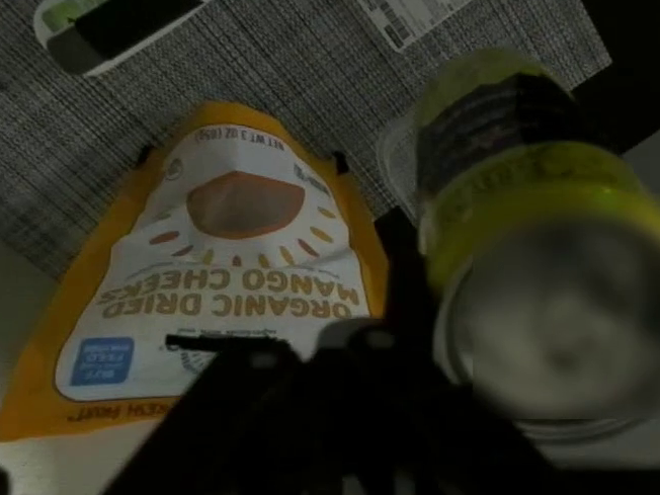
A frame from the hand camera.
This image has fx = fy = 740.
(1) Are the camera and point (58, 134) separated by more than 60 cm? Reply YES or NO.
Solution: NO
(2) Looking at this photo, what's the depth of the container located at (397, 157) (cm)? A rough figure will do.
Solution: ~41 cm
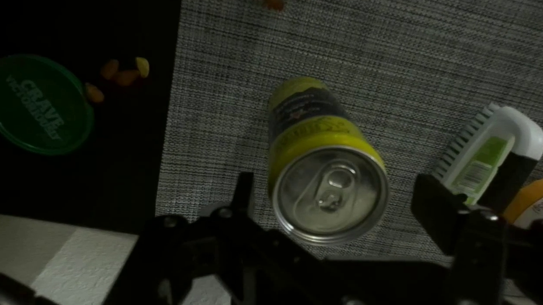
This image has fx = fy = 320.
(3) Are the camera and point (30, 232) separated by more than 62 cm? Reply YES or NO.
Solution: NO
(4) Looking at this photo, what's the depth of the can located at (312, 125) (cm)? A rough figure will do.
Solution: ~16 cm
